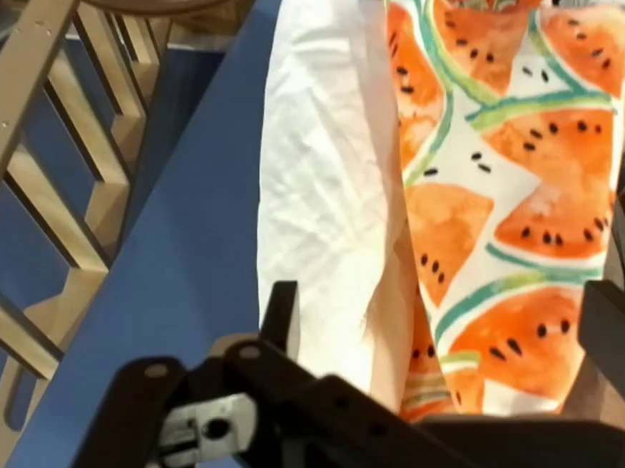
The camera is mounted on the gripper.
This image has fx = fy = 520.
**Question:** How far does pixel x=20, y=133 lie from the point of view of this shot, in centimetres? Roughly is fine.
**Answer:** 81 centimetres.

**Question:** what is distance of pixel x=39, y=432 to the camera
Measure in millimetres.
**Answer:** 282 millimetres.

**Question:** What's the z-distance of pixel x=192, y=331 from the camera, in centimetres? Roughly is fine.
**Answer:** 31 centimetres.

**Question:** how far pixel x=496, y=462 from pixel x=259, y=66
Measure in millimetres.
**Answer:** 388 millimetres.

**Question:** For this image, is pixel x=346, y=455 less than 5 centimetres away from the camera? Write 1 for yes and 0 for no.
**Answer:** 0

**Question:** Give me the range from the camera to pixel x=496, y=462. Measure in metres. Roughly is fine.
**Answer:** 0.08 metres.

